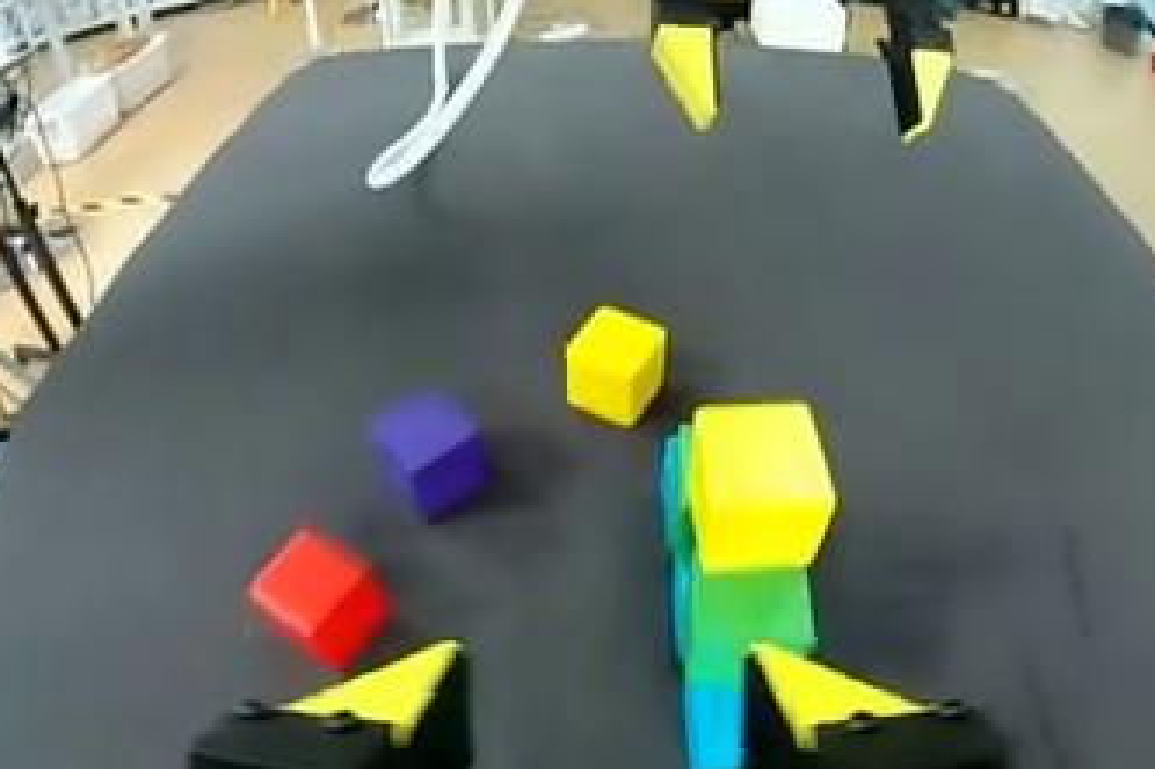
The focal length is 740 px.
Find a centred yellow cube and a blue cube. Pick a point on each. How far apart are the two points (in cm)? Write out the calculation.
Centred yellow cube: at (760, 492), depth: about 16.7 cm
Blue cube: at (426, 433), depth: about 25.3 cm
Difference in the image plane: about 10.2 cm
Depth difference = 25.3 - 16.7 = 8.6 cm
Total distance = sqrt(difference in the image plane^2 + depth difference^2) = sqrt(10.2^2 + 8.6^2) = 13.3 cm
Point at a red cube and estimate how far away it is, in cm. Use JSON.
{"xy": [318, 589], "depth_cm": 20.7}
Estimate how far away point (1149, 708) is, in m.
0.202
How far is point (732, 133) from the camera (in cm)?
48.2
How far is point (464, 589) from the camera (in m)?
0.243
